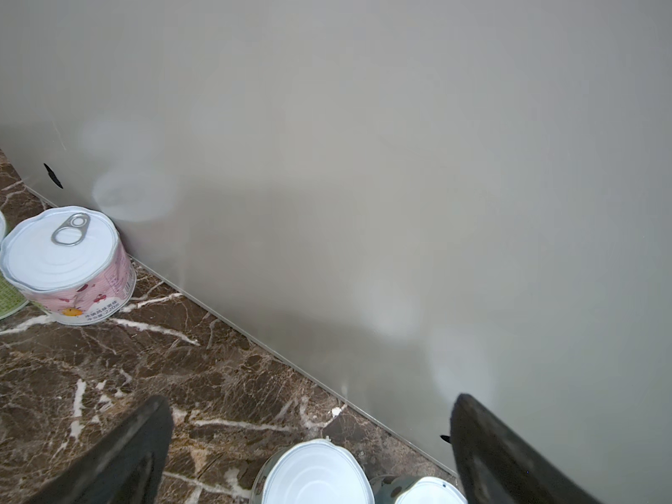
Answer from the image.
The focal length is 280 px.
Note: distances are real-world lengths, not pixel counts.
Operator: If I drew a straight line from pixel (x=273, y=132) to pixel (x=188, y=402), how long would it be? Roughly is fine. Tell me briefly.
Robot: Approximately 0.22 m.
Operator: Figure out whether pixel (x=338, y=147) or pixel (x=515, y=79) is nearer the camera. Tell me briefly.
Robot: The closer one is pixel (x=515, y=79).
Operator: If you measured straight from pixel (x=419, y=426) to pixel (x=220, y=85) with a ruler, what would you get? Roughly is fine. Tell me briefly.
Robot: Best guess: 0.25 m.
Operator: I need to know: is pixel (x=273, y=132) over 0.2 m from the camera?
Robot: no
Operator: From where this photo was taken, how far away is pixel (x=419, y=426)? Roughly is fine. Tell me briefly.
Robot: It's about 0.23 m away.
